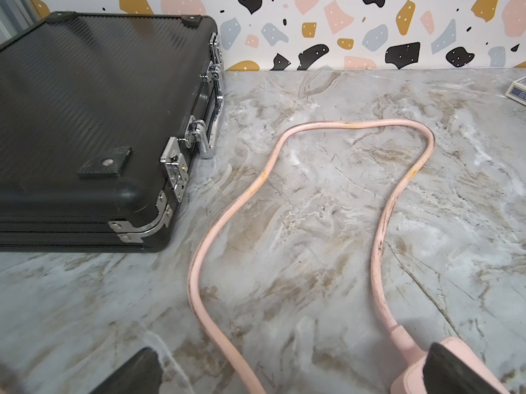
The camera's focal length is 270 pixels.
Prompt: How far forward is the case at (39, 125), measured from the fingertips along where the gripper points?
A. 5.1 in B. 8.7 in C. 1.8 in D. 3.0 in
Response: A.

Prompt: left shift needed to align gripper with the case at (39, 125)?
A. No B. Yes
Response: B.

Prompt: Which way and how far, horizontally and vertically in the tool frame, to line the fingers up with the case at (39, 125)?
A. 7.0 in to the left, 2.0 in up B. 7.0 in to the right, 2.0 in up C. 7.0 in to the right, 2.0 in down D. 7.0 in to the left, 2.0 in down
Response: A.

